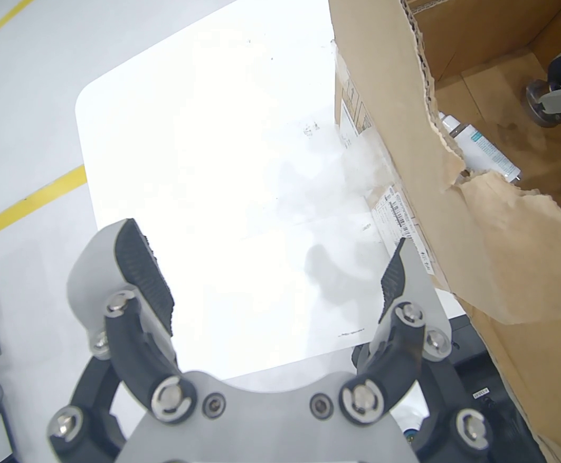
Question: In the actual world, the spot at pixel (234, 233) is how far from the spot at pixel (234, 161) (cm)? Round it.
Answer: 11

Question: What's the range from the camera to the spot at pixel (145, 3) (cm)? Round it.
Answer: 118

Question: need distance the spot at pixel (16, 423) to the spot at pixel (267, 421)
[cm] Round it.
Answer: 200

